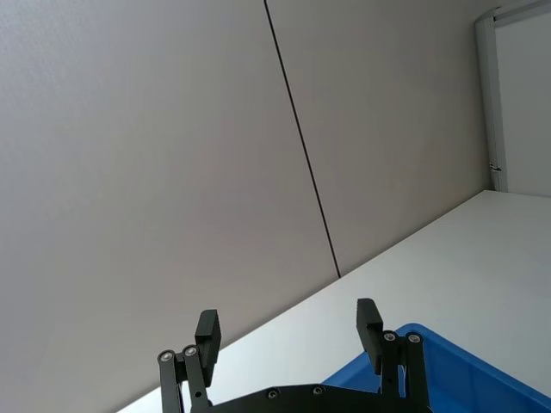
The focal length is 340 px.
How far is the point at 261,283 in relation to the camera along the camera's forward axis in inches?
21.46

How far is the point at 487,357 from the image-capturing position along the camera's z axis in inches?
14.76

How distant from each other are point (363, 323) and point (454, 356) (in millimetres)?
213

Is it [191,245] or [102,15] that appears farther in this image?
[191,245]

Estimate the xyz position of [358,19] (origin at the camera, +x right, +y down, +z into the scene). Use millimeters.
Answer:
(135, -301, 556)

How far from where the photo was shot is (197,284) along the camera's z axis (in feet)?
1.624

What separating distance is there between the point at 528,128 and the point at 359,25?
39.2 centimetres

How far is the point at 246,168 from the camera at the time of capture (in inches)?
19.91

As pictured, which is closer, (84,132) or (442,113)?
(84,132)

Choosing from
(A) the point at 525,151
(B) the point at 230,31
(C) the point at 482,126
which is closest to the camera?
(B) the point at 230,31

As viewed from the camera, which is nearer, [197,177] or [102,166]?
[102,166]

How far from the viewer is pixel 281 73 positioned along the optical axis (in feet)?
1.675

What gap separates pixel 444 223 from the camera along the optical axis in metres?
0.685

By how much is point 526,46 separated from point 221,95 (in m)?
0.559

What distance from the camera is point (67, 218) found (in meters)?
0.406

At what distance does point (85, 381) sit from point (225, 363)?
0.182 meters

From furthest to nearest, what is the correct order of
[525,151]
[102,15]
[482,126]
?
1. [482,126]
2. [525,151]
3. [102,15]

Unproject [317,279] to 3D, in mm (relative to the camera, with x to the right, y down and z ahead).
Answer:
(71, 137, 597)

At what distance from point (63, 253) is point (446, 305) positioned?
1.663 ft

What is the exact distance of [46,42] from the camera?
1.226ft

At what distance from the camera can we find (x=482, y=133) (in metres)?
0.745

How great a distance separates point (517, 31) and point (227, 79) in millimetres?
540

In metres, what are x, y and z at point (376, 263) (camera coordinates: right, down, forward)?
(0.183, 0.114, 0.621)
